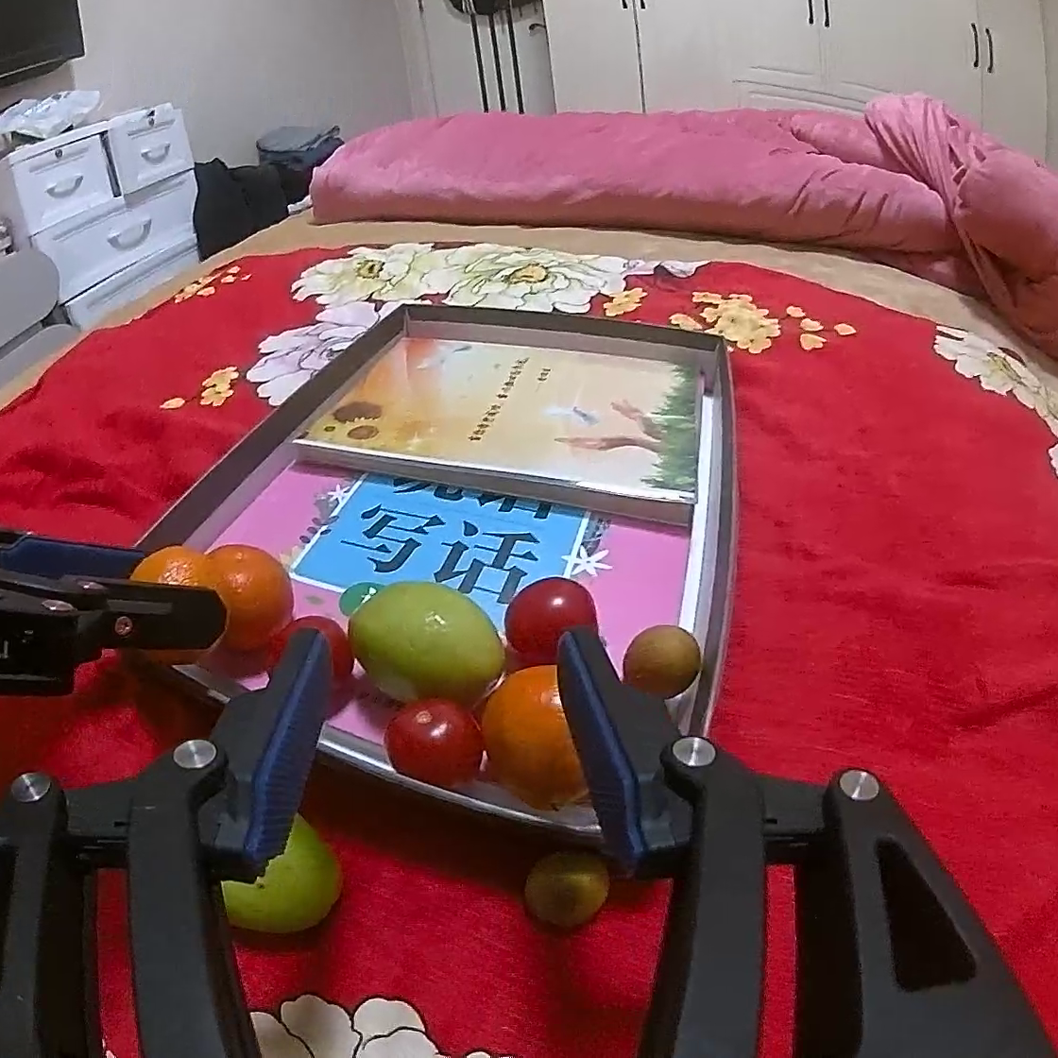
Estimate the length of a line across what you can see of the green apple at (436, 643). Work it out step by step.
Real size ≈ 4.9 cm
Edge pixels: (350, 638), (502, 647)
Size in the image = √((502 − 350)² + (647 − 638)²) = 152 px
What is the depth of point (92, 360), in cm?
45.3
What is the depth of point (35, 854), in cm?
4.8
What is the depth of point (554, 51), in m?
1.991
